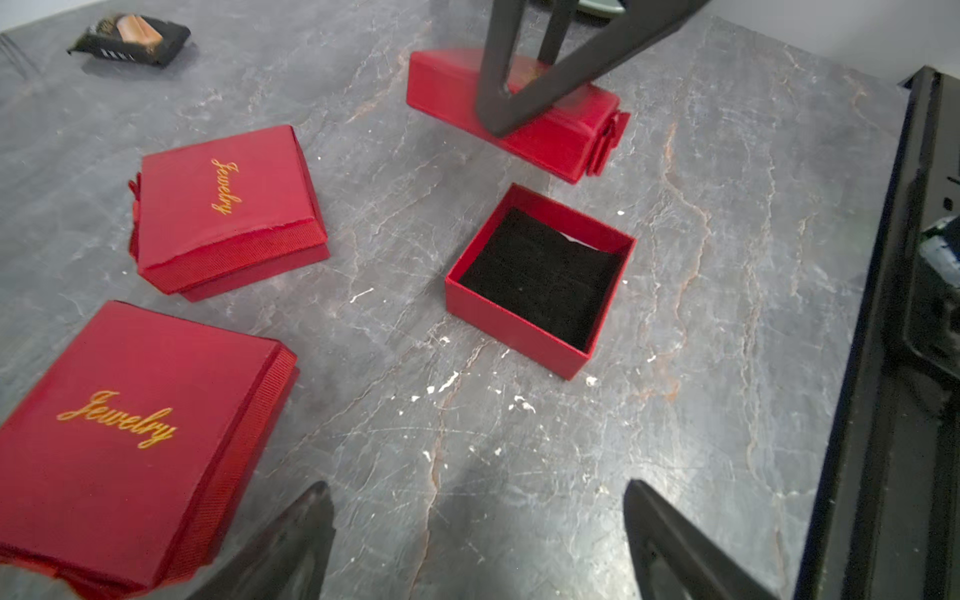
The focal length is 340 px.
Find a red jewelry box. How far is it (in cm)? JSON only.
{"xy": [228, 221], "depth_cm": 17.7}
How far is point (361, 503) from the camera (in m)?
0.153
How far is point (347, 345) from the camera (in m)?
0.188
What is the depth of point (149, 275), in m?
0.165
